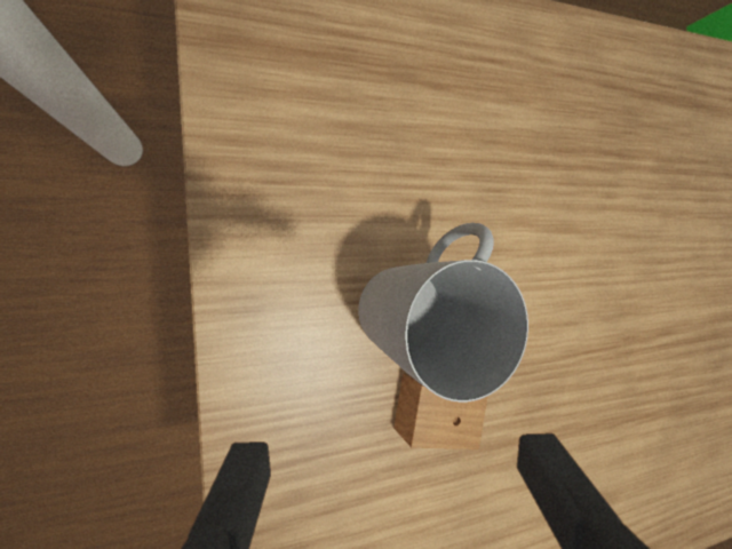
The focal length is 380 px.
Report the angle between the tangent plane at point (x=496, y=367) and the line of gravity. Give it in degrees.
About 2 degrees
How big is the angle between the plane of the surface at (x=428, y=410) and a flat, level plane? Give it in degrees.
About 0 degrees
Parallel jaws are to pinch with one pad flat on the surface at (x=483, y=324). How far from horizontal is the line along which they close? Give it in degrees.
About 3 degrees
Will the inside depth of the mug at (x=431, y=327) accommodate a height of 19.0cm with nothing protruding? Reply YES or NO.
NO
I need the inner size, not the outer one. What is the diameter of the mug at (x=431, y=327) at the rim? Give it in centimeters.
About 9.0cm
